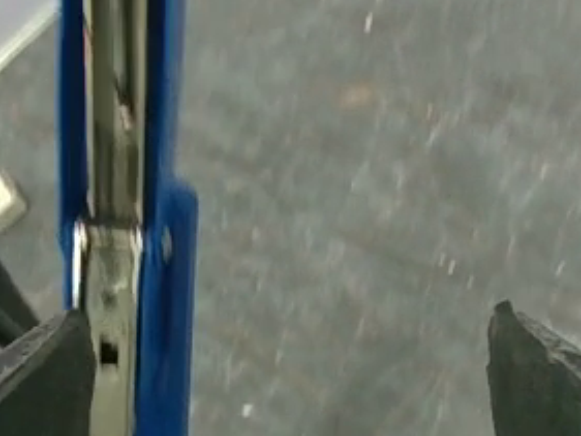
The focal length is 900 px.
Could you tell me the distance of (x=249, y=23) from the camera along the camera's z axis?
24.11 inches

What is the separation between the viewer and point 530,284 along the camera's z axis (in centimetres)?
44.9

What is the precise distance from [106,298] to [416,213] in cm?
30.9

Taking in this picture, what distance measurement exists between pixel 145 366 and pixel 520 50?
365 millimetres

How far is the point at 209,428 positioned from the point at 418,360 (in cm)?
11.9

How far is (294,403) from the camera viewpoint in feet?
1.530

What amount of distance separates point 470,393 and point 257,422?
11.3 cm

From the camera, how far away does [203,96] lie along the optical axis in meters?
0.596

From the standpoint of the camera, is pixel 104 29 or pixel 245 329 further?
pixel 245 329

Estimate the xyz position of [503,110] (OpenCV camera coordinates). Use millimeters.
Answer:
(120, -60, 501)

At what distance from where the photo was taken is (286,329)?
1.604 feet

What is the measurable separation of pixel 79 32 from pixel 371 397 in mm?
310

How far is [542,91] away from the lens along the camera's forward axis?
1.634 ft

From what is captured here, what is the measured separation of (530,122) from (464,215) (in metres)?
0.065

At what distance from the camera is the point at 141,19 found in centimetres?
18.0

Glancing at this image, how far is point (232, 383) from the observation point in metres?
0.486

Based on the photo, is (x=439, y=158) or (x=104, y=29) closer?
(x=104, y=29)

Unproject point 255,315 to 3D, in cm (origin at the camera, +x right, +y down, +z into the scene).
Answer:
(-1.9, 5.5, 50.1)

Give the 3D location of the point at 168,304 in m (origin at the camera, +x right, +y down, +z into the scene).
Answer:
(-0.030, 0.022, 0.222)

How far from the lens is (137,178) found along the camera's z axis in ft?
0.639
